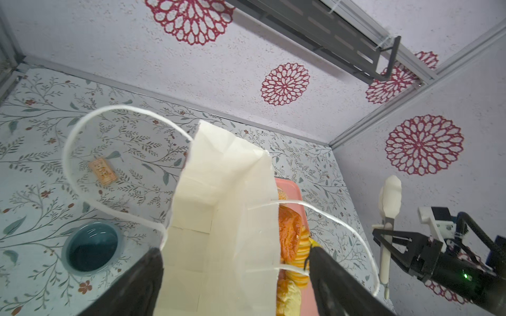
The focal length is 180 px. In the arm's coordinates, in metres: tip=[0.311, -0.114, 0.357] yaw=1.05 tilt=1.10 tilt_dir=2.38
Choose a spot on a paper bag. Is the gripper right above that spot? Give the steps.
Paper bag: at (234, 241)
Spot straight below the gripper: (162, 276)
Gap right in the picture ≈ 0.073 m
Gap up in the picture ≈ 0.035 m
Picture right, in the arm's axes = (cos(yaw), sin(yaw)) = (cos(1.05), sin(1.05)) = (0.498, 0.867)
Picture up, in the arm's axes = (-sin(yaw), cos(yaw)) = (-0.867, 0.498)
Move = gap right × picture right + gap up × picture up = 0.073 × (0.498, 0.867) + 0.035 × (-0.867, 0.498) = (0.006, 0.081) m
Goal = tip + move = (0.311, -0.114) + (0.006, 0.081) = (0.317, -0.033) m
Distance to move = √(0.006² + 0.081²) = 0.081 m
Lined up (within 0.02 m)? 0.081 ≥ 0.02, so no
